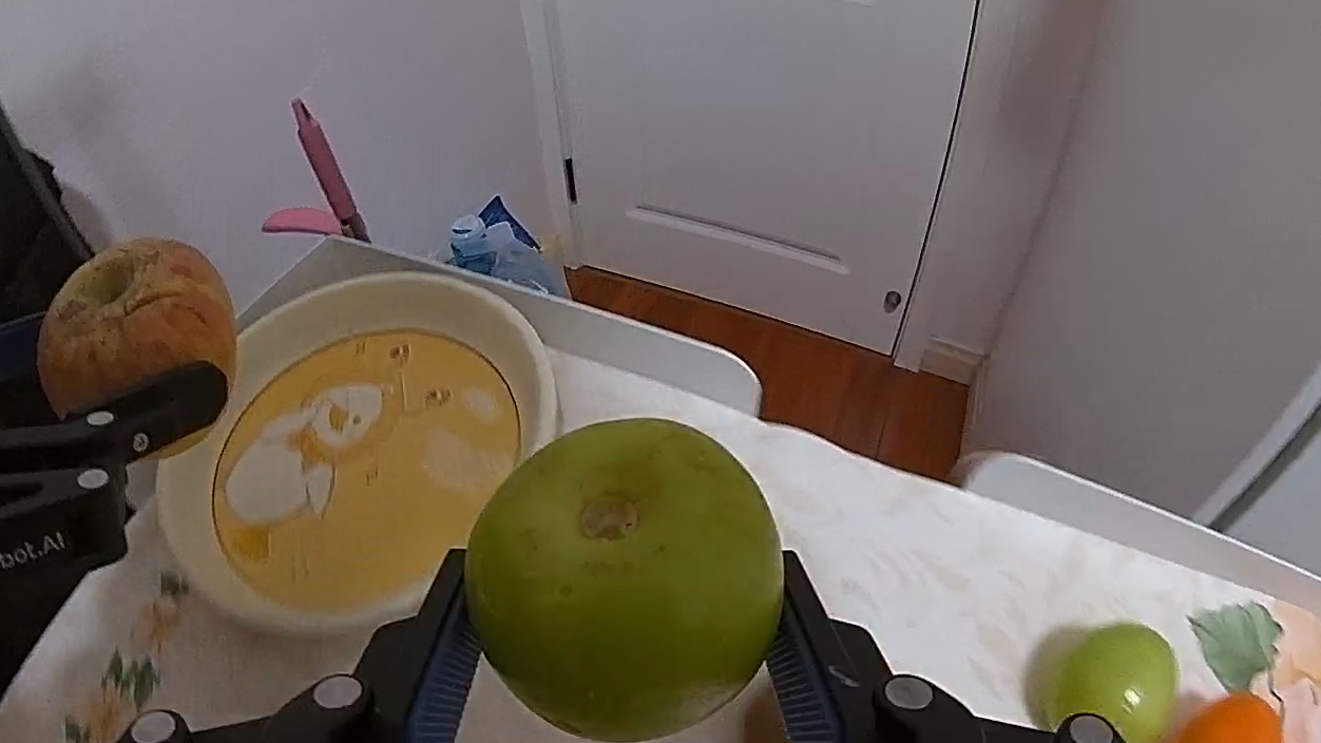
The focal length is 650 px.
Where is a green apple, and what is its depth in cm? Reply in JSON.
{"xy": [624, 571], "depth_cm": 7.9}
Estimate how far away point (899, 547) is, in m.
0.248
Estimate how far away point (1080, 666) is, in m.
0.171
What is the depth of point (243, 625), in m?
0.241
